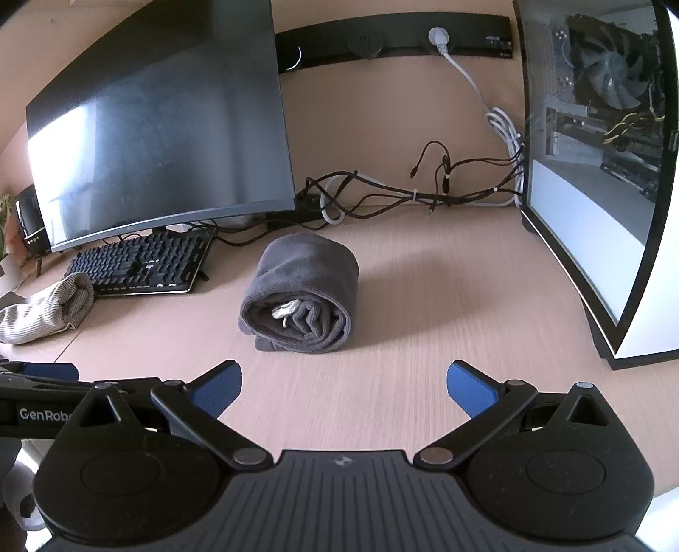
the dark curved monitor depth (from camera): 38.6 cm
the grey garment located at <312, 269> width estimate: 10.6 cm
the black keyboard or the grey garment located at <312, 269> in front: the grey garment
